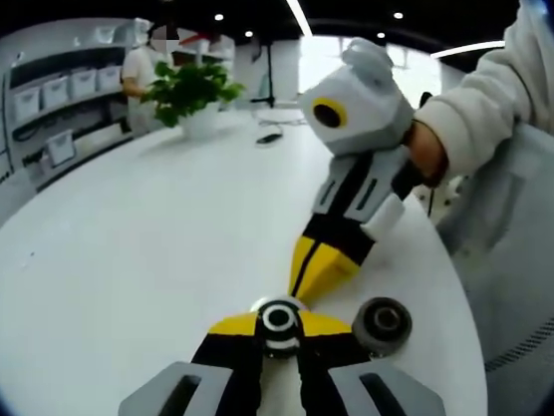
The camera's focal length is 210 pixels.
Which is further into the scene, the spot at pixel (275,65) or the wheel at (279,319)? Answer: The spot at pixel (275,65).
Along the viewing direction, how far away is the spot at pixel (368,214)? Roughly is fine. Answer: 125 millimeters.
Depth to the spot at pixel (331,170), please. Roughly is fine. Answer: 188 millimeters.
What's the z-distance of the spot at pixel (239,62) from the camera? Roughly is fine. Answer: 4137 millimeters.
